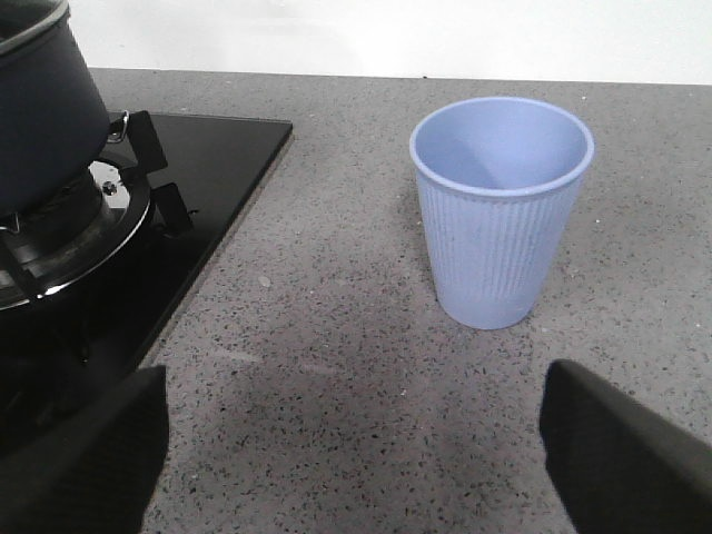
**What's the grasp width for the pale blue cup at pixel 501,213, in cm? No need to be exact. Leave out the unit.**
7

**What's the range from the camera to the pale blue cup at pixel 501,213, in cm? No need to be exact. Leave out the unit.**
23

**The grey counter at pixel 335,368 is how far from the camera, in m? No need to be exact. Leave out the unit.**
0.30

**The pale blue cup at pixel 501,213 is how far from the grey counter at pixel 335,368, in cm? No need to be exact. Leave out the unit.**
13

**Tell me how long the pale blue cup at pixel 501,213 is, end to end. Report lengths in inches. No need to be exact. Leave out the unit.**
5

